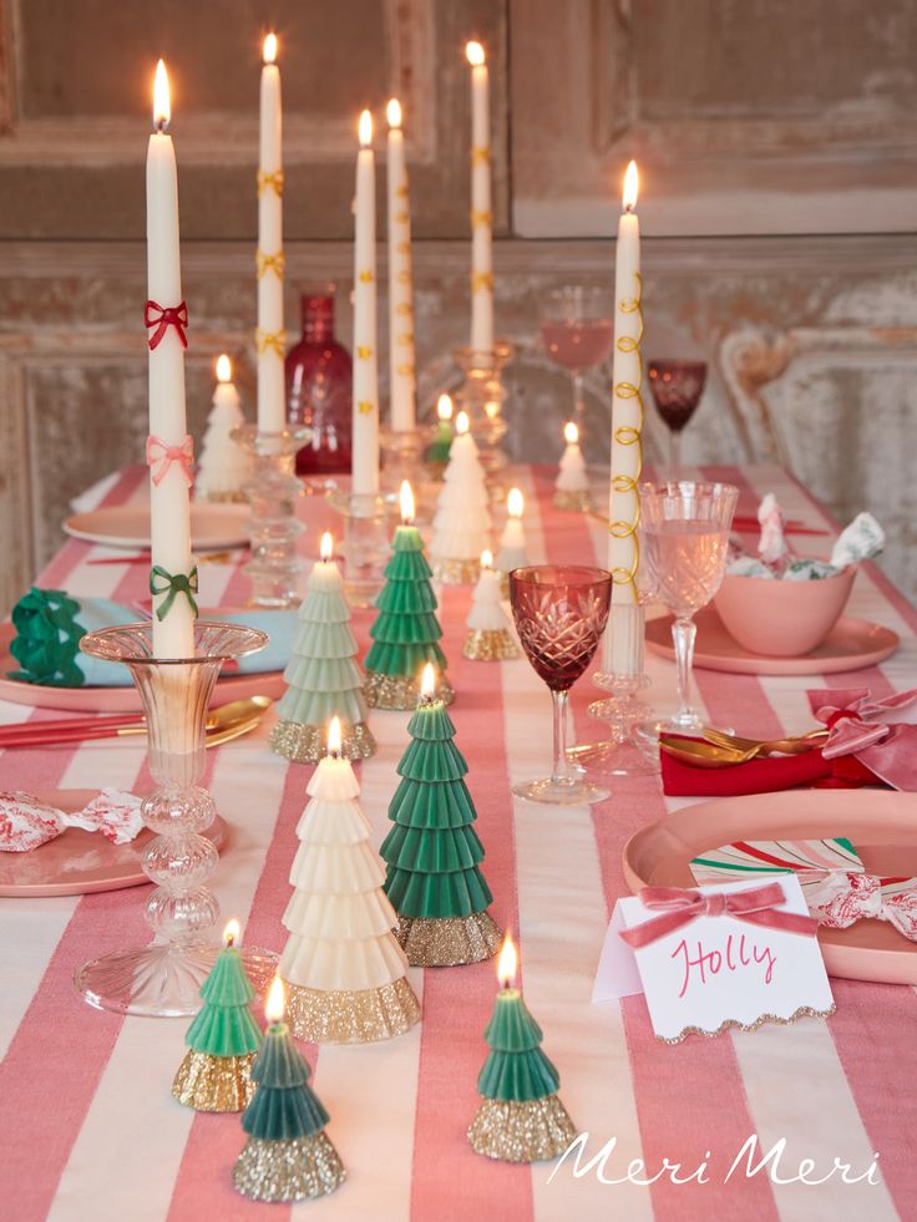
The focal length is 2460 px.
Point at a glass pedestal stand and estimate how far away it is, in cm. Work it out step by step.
Position in the image: (175, 828)
Edges: (163, 1015), (201, 623)
Size in pixels = √((201 − 163)² + (1015 − 623)²) = 394 px
Real size ≈ 21.7 cm
Depth = focal length × real size / size in pixels = 2460 × 21.7 / 394 = 135.5 cm
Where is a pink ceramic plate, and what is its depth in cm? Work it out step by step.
Position in the image: (741, 662)
Edges: (647, 642), (893, 652)
Size in pixels = √((893 − 647)² + (652 − 642)²) = 246 px
Real size ≈ 20.9 cm
Depth = focal length × real size / size in pixels = 2460 × 20.9 / 246 = 209.0 cm
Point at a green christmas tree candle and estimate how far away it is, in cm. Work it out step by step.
Position in the image: (436, 848)
Edges: (426, 667), (446, 966)
Size in pixels = √((446 − 426)² + (966 − 667)²) = 300 px
Real size ≈ 17.1 cm
Depth = focal length × real size / size in pixels = 2460 × 17.1 / 300 = 140.2 cm
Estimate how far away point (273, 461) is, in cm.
221.8
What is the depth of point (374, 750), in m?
1.787
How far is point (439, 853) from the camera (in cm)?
139.3
